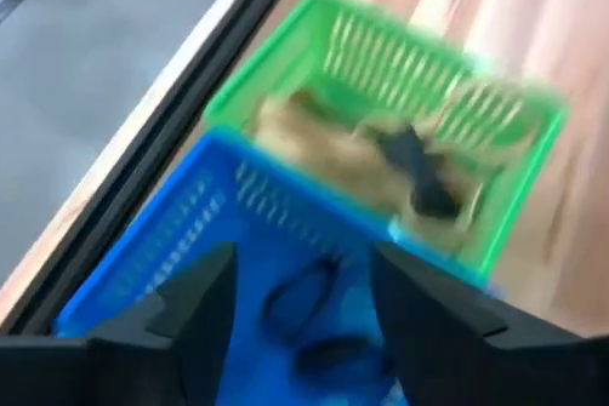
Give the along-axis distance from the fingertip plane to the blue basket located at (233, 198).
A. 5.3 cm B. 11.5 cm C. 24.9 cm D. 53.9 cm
B.
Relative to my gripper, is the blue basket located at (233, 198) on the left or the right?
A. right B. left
B.
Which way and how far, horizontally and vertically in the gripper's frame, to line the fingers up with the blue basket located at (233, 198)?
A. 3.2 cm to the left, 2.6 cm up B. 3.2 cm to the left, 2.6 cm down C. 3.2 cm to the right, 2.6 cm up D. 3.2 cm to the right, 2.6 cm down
B.
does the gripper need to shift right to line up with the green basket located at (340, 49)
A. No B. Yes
B.
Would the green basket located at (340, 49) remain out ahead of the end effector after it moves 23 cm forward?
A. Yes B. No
B.
